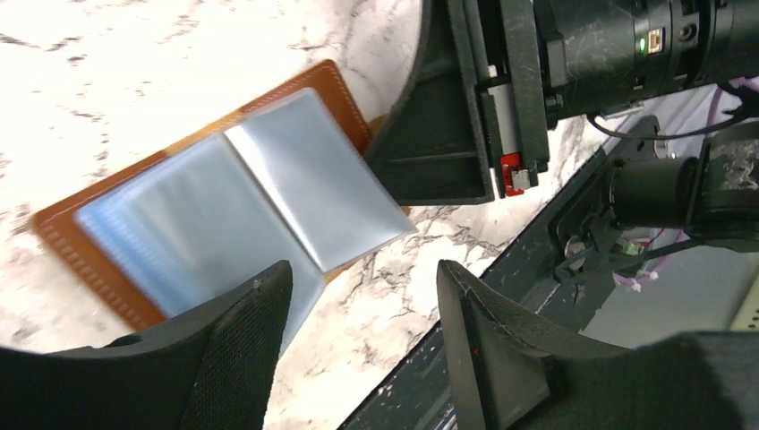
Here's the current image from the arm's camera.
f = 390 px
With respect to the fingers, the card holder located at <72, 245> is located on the left.
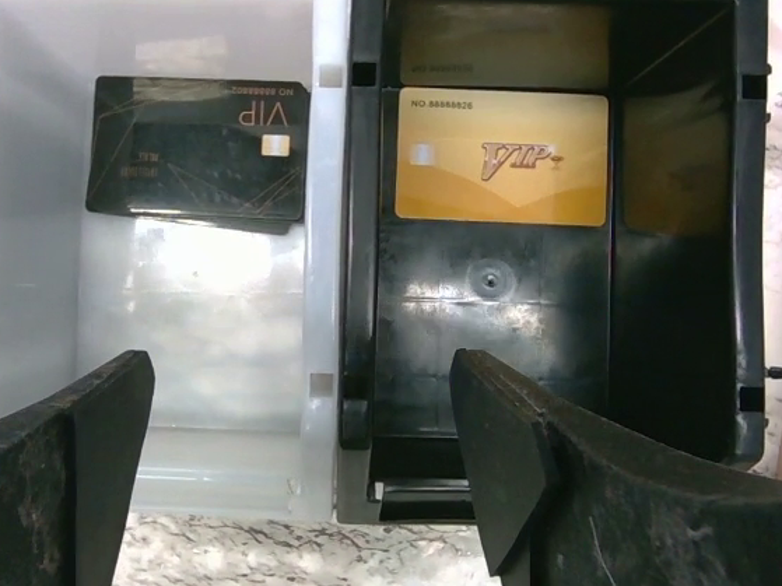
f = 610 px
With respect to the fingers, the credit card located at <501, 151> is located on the right.
